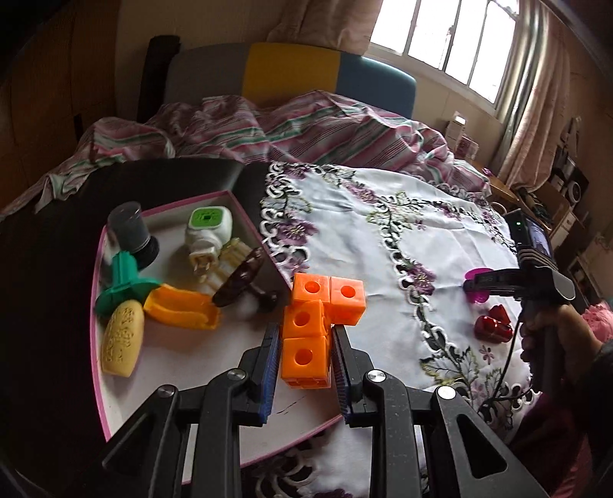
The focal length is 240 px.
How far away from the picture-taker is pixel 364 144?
598 millimetres

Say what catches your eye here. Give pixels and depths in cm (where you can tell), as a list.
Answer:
- embroidered white tablecloth [383, 245]: 33.9 cm
- pink-rimmed tray [100, 383]
- dark cylinder [130, 229]: 19.8 cm

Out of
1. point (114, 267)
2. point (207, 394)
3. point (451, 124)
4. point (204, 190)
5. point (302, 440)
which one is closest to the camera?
point (207, 394)

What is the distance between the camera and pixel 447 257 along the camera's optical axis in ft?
1.171

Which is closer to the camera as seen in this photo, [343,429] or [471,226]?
[343,429]

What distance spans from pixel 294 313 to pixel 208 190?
34.3 centimetres

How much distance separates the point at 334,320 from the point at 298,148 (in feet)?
2.111

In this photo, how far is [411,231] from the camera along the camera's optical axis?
38.6cm

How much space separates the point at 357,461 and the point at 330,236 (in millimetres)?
272

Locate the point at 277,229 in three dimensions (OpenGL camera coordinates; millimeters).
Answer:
(-35, 51, -310)

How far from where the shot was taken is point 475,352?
0.747 feet

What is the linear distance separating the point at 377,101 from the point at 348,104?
0.231 metres

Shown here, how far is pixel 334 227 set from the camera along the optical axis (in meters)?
0.340

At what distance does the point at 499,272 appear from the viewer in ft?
0.670

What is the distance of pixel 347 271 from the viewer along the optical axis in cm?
28.5

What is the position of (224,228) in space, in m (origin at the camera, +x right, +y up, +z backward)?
(-0.085, 0.042, -0.237)

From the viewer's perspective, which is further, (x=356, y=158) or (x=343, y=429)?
(x=356, y=158)

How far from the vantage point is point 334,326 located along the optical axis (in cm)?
11.4
